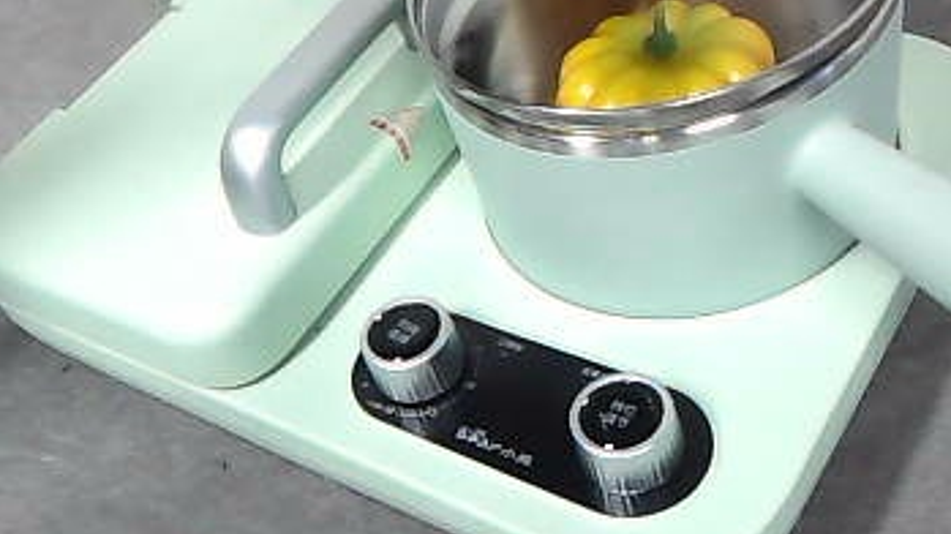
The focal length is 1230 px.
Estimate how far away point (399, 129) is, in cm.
47.8
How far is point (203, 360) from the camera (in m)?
0.440
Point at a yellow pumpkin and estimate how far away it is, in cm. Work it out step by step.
Position in the image: (671, 50)
Opposite edges: (558, 77), (759, 27)
Apparent span = sqrt((759 - 558)**2 + (77 - 27)**2) = 207 px
Physical span ~ 7.2 cm
Depth = focal length * physical span / apparent span = 1230 * 7.2 / 207 = 42.8 cm
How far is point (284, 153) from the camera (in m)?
0.447
